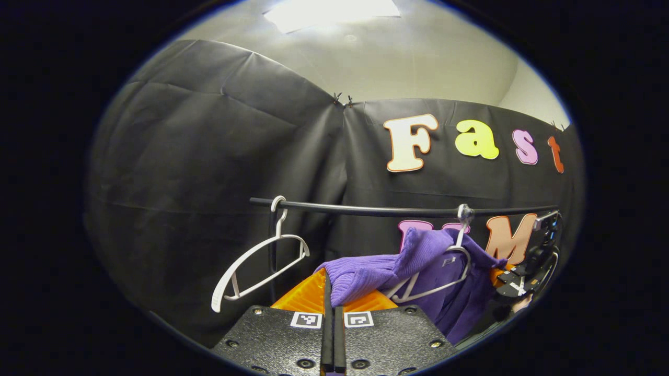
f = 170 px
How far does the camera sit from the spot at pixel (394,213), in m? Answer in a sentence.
The estimated depth of the spot at pixel (394,213) from the camera is 0.265 m.
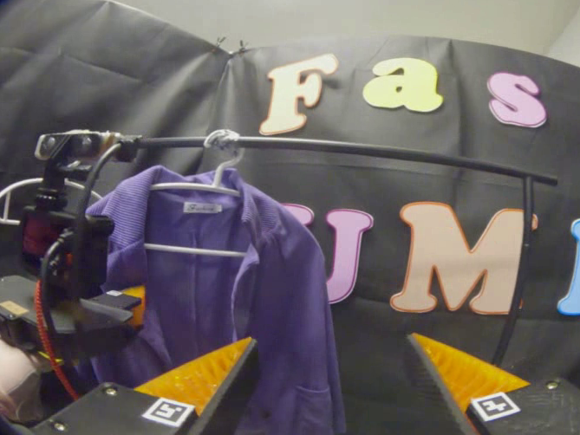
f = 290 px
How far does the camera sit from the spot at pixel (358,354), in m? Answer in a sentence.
The estimated depth of the spot at pixel (358,354) from the camera is 0.621 m.
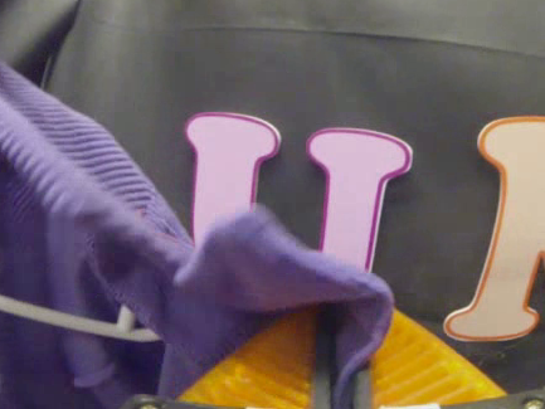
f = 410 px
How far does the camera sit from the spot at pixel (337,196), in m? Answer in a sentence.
The estimated depth of the spot at pixel (337,196) from the camera is 0.441 m.
